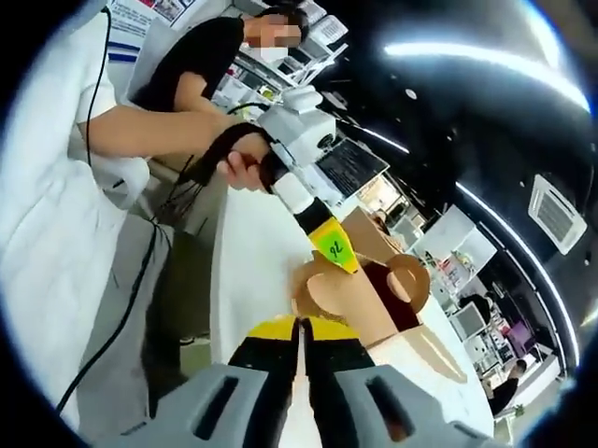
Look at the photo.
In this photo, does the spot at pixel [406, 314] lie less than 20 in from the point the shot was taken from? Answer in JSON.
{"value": true}
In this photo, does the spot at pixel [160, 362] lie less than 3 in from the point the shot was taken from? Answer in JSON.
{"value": false}
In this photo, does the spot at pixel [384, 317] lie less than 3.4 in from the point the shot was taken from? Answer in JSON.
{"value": false}
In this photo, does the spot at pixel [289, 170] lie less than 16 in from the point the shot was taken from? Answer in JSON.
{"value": true}
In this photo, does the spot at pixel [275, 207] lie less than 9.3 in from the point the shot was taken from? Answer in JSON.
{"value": false}
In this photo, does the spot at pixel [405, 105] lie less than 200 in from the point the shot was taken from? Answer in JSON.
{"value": true}
